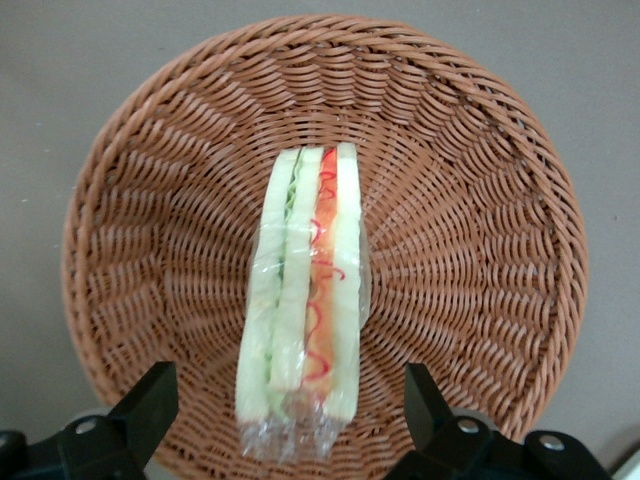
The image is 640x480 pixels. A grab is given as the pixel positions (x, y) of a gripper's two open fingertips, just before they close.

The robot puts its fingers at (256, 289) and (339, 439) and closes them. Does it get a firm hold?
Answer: No

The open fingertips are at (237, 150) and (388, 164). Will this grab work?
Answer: No

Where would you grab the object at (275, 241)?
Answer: [[225, 345], [378, 318]]

